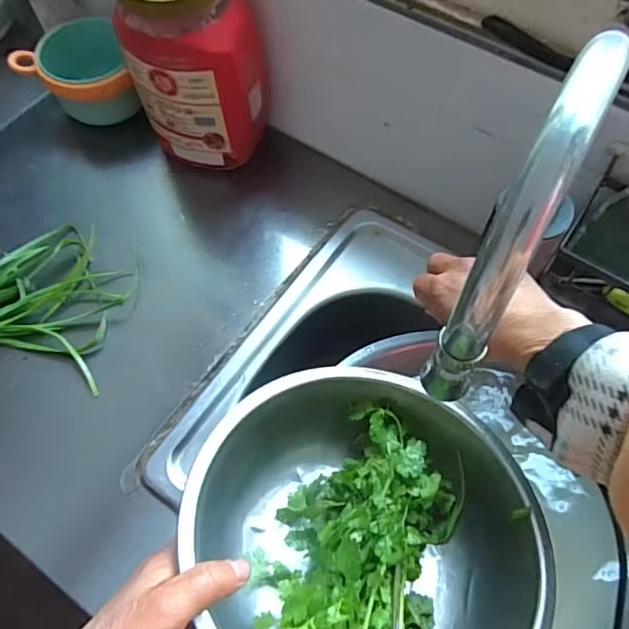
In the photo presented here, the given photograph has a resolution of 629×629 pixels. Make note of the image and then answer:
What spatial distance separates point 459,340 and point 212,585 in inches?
6.93

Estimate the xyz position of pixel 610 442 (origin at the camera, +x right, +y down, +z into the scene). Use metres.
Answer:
(0.159, 0.069, 0.281)

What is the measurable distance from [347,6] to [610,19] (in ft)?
0.781

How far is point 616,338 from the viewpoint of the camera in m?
0.298

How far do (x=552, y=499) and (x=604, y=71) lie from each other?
0.379 m

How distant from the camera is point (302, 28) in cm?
58.1

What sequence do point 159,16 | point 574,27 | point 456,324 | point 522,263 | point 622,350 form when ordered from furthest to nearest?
point 159,16, point 574,27, point 622,350, point 456,324, point 522,263

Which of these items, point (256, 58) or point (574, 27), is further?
point (256, 58)

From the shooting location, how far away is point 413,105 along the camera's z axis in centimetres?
57.0

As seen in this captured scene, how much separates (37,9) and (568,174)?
776 millimetres

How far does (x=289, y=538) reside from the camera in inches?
14.84

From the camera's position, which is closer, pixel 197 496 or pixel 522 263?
pixel 522 263

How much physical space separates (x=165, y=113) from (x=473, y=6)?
339 millimetres

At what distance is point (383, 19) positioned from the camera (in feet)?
1.733

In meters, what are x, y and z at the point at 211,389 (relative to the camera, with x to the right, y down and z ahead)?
(-0.106, 0.078, 0.548)

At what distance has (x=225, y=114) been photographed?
2.010 feet

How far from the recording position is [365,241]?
0.621 meters

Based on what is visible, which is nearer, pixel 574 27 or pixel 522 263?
pixel 522 263

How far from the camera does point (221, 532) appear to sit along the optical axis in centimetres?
33.7

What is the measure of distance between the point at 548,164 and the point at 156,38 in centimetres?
47.9

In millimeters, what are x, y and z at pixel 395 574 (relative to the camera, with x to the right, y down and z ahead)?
(53, 169, 335)

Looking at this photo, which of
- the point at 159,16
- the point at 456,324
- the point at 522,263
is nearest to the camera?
the point at 522,263

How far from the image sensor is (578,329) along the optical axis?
12.80 inches
